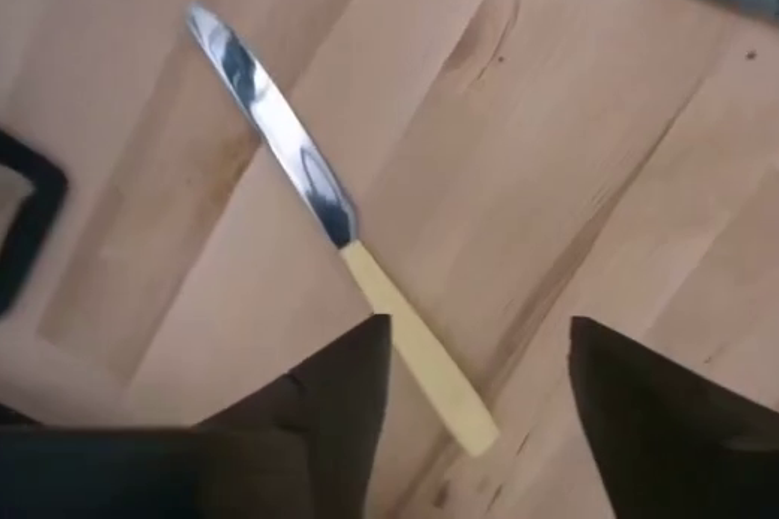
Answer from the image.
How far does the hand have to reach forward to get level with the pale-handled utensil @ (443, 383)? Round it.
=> 0.08 metres ahead.
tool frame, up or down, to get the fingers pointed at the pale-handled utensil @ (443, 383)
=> It's down in the gripper's frame.
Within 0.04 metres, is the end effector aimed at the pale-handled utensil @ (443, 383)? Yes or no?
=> no
